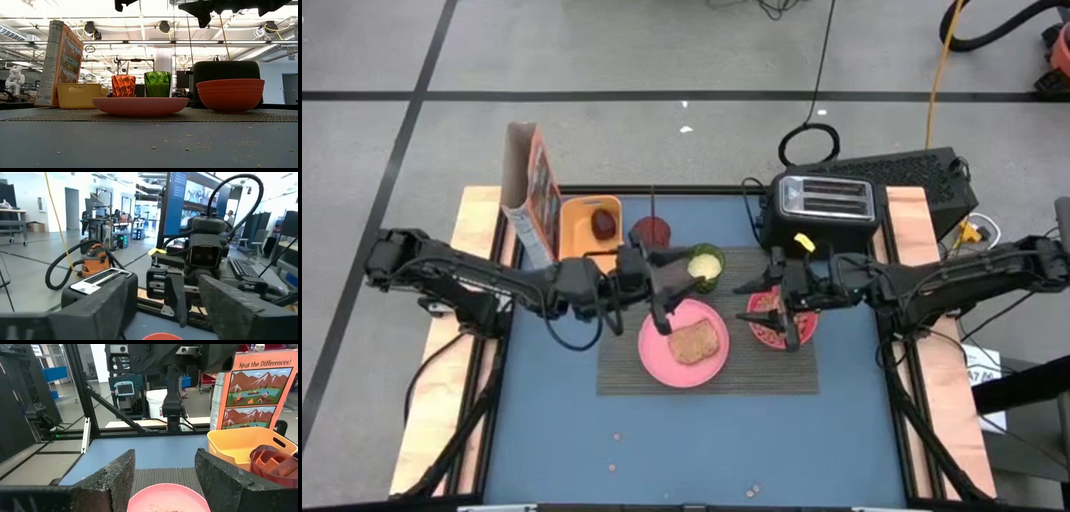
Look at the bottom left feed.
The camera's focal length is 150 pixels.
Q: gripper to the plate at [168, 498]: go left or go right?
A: For the plate at [168, 498], it's right.
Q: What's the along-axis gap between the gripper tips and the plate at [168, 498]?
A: Around 18.4 cm forward.
